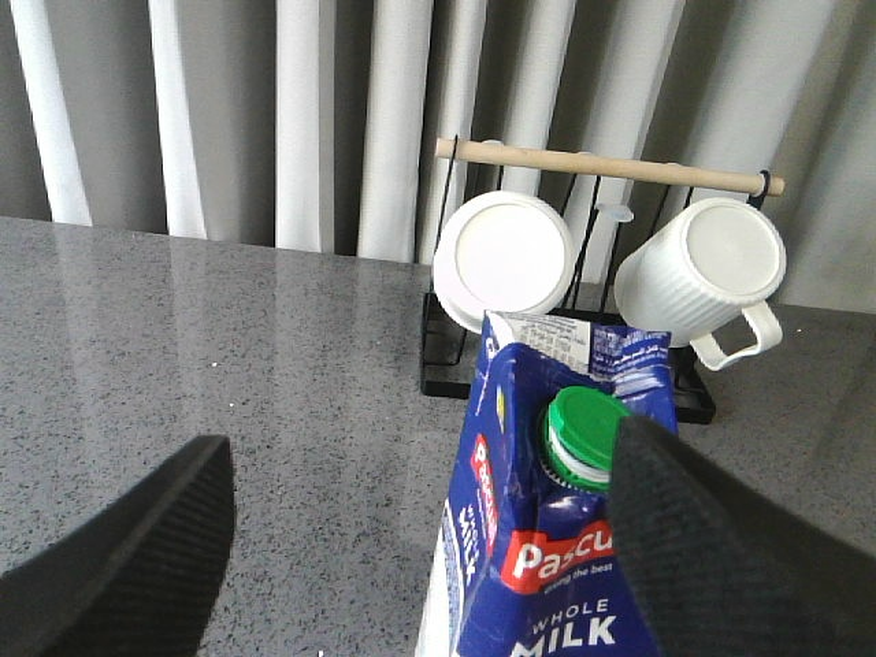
How far do I need to slide sideways to line up with the cup at (709, 267)?
6.8 in right.
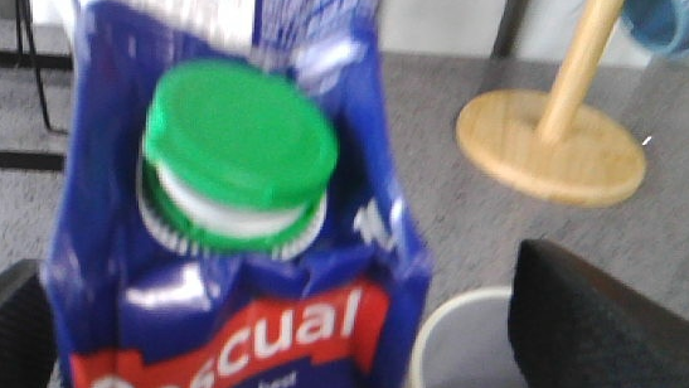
How far do I need to slide sideways to line up with the wooden mug tree at (556, 149)?
7.3 in right.
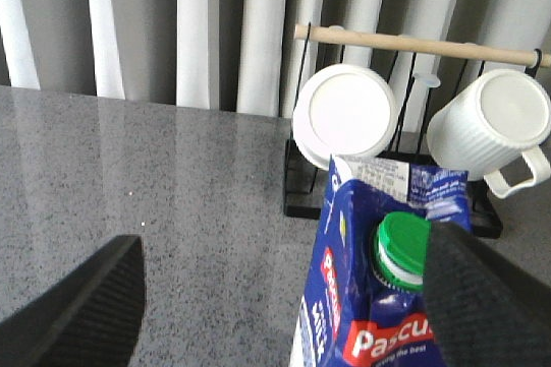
How far do I need to slide sideways to line up with the cup at (496, 122)?
6.8 in right.
